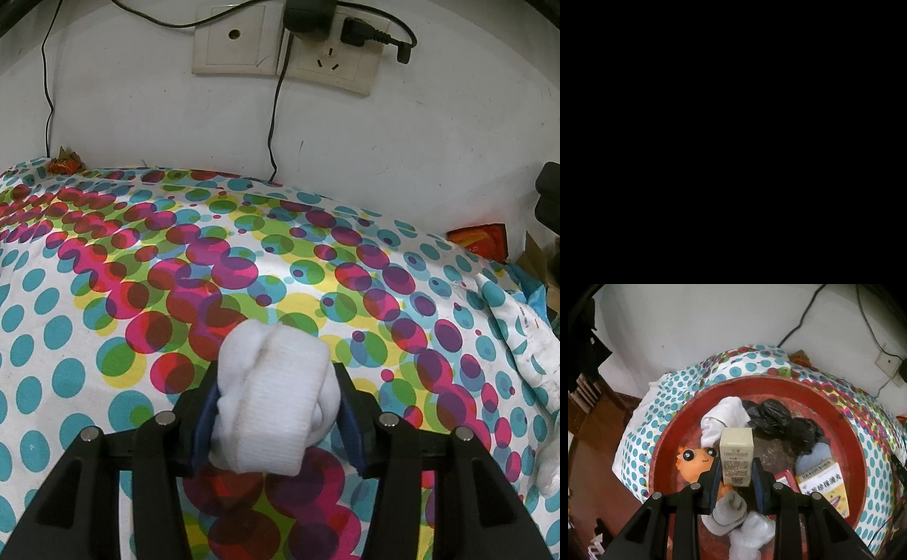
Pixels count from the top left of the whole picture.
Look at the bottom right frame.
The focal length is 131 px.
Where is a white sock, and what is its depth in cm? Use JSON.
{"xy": [722, 418], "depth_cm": 15.6}
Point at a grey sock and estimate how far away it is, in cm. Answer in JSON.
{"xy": [729, 509], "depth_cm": 10.1}
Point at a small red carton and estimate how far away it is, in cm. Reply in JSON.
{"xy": [786, 479], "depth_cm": 12.7}
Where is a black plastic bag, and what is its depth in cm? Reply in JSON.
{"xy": [782, 422], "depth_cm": 18.0}
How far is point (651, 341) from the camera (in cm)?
38.3
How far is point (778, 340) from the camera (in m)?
0.29
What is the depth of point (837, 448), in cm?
18.7
